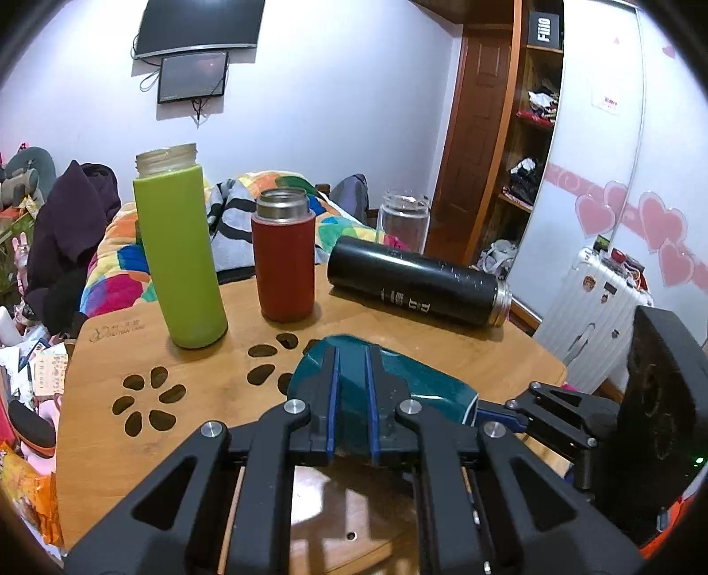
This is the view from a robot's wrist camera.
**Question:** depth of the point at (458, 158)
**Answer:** Roughly 214.5 cm from the viewpoint.

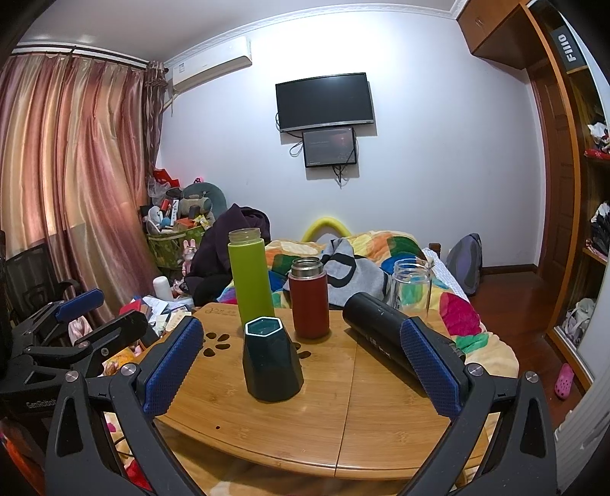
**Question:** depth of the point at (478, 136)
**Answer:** Roughly 135.8 cm from the viewpoint.

